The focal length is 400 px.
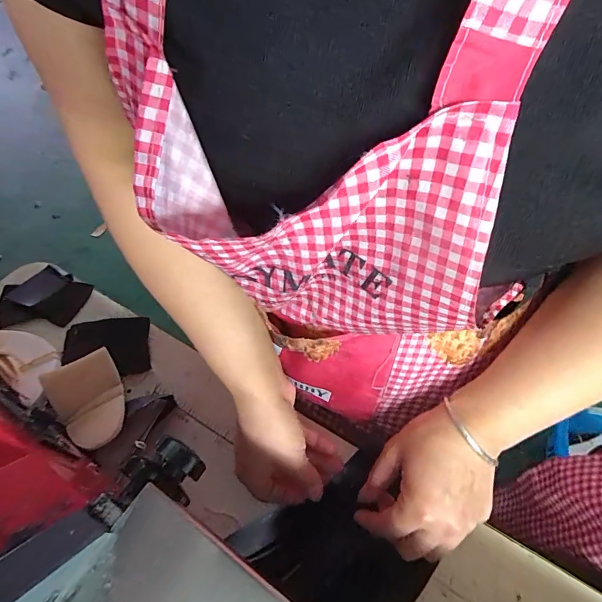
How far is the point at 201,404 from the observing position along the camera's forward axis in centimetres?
45.2

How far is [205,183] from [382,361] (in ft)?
0.668

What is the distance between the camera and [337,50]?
149mm

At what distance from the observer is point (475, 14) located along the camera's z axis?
4.70 inches

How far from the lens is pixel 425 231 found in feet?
0.564

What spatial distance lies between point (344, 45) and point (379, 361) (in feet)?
0.771

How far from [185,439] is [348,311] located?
0.288 m

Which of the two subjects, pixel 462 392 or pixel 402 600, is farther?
pixel 402 600

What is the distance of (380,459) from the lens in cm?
34.1

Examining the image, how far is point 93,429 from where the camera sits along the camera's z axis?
16.62 inches

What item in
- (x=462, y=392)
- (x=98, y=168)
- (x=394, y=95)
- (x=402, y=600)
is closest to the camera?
(x=394, y=95)

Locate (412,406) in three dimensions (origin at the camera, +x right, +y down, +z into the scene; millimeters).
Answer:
(105, 99, 370)

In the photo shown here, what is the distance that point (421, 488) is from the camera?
11.60 inches

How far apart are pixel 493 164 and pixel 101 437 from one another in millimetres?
443

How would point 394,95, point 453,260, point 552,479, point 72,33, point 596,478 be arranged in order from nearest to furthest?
point 394,95 < point 453,260 < point 72,33 < point 596,478 < point 552,479

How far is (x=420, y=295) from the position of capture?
19.7 centimetres

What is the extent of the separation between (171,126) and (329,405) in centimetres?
30.4

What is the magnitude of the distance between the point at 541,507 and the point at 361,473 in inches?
9.70

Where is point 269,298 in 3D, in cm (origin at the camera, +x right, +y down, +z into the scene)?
(-1.9, -0.2, 24.3)

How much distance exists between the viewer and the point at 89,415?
427mm

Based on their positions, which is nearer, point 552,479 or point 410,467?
point 410,467

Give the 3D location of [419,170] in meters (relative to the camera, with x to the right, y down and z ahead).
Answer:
(0.047, -0.052, 0.158)

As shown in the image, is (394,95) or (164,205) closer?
(394,95)
